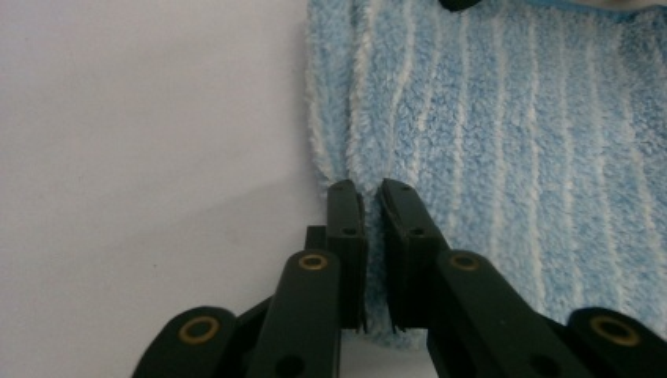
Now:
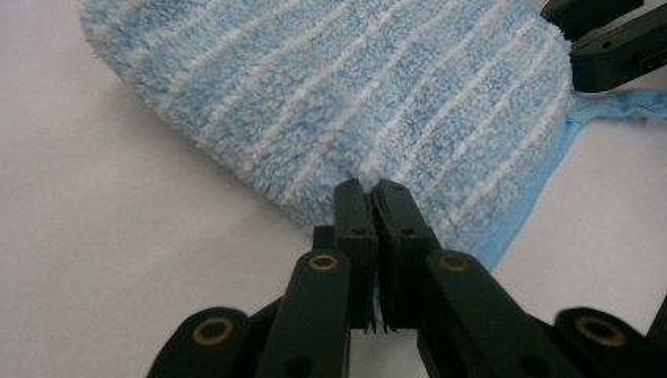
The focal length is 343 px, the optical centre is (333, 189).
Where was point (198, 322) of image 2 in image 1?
on the gripper
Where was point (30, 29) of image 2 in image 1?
out of view
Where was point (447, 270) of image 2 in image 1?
on the gripper
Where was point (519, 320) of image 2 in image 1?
on the gripper
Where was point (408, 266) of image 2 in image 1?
on the gripper
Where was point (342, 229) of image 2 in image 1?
on the gripper
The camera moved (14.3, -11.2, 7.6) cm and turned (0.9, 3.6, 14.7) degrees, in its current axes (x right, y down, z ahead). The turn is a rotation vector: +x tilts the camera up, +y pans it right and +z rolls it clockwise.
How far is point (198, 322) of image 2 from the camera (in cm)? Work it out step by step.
Match in image 1: it moves with the camera, so can't triangulate
Depth ≈ 5.6 cm
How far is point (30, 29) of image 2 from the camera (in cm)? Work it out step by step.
Match in image 1: out of view, so can't triangulate
Depth ≈ 12.7 cm
